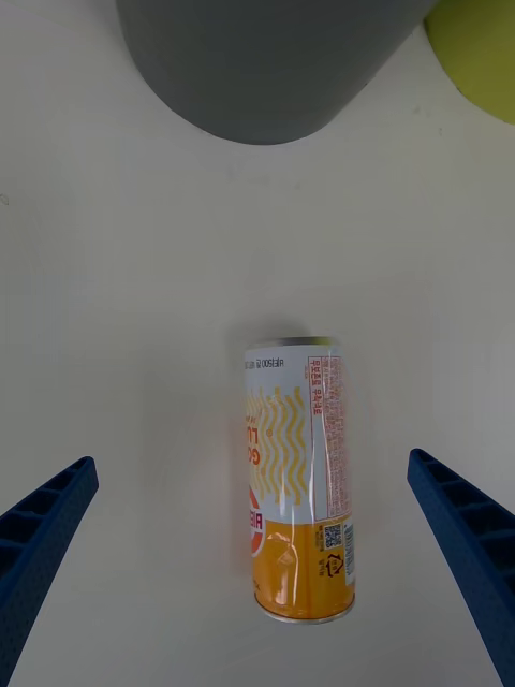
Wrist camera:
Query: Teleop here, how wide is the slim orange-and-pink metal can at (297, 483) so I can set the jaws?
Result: 5 cm, roughly.
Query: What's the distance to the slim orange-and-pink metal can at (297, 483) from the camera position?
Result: Depth: 20 cm.
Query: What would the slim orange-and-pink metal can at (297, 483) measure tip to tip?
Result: My estimate is 13 cm.
